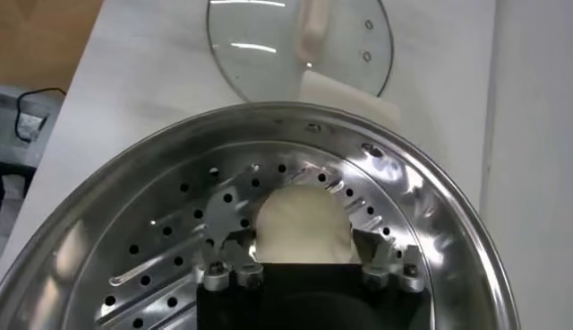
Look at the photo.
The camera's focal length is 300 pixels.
- For this image, determine the depth of the point at (395, 99). Measure in cm. Tell me briefly.
- 44 centimetres, roughly.
- Depth to the point at (225, 18), please. Measure in cm. Tell me briefly.
- Around 41 centimetres.
- Is it the case that the point at (269, 275) lies farther from the camera than the point at (289, 13)? (yes/no)
- no
- How far from the camera would you say the point at (222, 124) is? Measure in cm. Tell me briefly.
- 23 centimetres, roughly.
- Looking at this photo, what's the depth of the point at (502, 76)? Measure in cm. Tell me briefly.
- Roughly 48 centimetres.
- Please tell me the depth of the point at (140, 300) as seen from the camera. Measure in cm. Answer in a sentence.
- That's 20 centimetres.
- Kindly provide the distance between the point at (395, 99) and the point at (502, 76). Measure in cm. Answer in a sentence.
- My estimate is 20 centimetres.
